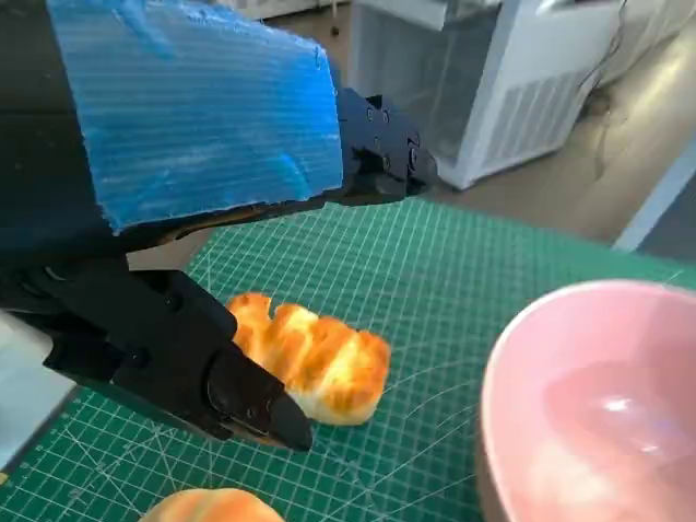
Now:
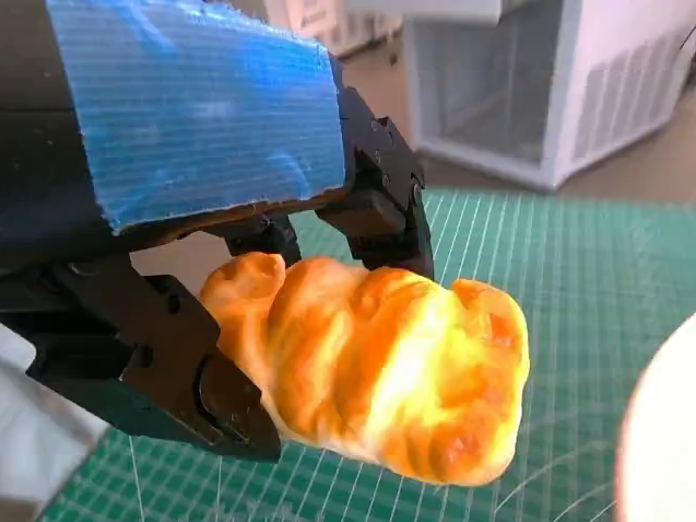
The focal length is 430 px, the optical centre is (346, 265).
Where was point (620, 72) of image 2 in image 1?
[531, 98]
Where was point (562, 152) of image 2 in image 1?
[475, 157]
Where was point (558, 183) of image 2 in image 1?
[467, 184]
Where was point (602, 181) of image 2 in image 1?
[503, 188]
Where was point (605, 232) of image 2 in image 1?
[498, 241]
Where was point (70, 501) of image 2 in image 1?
[83, 402]
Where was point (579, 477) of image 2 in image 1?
[458, 400]
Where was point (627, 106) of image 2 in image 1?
[532, 127]
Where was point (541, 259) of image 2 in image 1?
[452, 255]
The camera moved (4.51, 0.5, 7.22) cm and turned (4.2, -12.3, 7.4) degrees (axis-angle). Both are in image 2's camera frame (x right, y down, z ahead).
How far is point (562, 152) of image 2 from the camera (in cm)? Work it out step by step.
In image 1: (475, 157)
Lens distortion: small
Without the rotation = (475, 157) rotated by (-4.2, 12.3, -7.4) degrees = (566, 159)
Shift in y = 159 − 152 = 7 px, too small to triangulate
Depth ≈ 130.6 cm
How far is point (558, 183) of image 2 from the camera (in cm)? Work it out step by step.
In image 1: (467, 184)
Lens distortion: small
Without the rotation = (467, 184) rotated by (-4.2, 12.3, -7.4) degrees = (561, 189)
Shift in y = 189 − 183 = 6 px, too small to triangulate
Depth ≈ 137.1 cm
